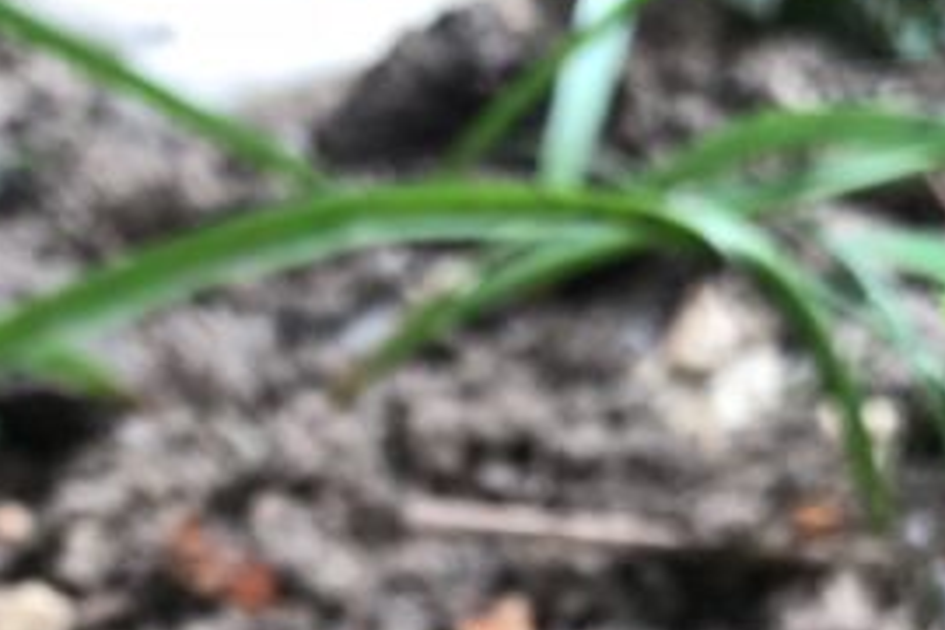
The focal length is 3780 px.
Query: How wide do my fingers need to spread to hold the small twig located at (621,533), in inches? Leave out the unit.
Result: 0.2
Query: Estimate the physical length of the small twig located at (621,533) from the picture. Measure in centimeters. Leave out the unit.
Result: 7.3
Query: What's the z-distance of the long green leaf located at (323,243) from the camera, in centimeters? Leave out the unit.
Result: 55.0
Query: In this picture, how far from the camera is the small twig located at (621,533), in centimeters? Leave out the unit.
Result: 56.3
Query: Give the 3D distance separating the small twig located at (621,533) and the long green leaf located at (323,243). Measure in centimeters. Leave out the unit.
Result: 6.2
